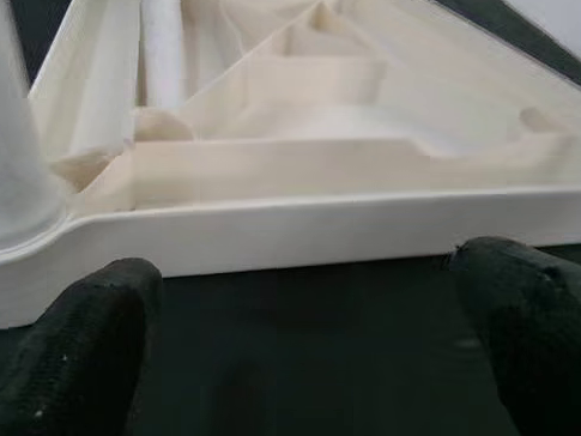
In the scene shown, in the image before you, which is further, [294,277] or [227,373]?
[294,277]

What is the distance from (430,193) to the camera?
0.185m

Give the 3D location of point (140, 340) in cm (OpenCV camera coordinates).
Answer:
(-2.6, 2.1, 8.4)

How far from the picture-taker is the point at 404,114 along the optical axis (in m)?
0.322

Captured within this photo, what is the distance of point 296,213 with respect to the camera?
0.174 metres

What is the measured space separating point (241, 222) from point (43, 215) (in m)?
0.063

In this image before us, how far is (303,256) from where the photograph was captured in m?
0.193

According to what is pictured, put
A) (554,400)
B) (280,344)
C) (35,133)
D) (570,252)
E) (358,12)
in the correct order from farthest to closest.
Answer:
(358,12), (570,252), (280,344), (35,133), (554,400)

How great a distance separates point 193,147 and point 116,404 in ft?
0.382

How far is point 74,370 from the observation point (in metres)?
0.064

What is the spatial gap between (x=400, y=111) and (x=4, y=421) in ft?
0.993

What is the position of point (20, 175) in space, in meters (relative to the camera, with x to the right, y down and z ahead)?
(-0.077, -0.012, 0.138)

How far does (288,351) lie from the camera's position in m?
0.172

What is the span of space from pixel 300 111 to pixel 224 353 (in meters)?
0.170

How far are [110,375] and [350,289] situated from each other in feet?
0.442

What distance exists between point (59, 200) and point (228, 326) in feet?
0.232

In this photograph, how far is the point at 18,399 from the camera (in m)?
0.058

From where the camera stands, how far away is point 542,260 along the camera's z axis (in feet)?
0.258

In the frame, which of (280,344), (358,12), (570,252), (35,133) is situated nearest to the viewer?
(35,133)

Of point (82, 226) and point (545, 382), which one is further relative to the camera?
point (82, 226)

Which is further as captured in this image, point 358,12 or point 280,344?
point 358,12

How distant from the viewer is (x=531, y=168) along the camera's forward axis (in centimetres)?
24.0

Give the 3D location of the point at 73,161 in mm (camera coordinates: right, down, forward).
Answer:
(-82, -21, 182)
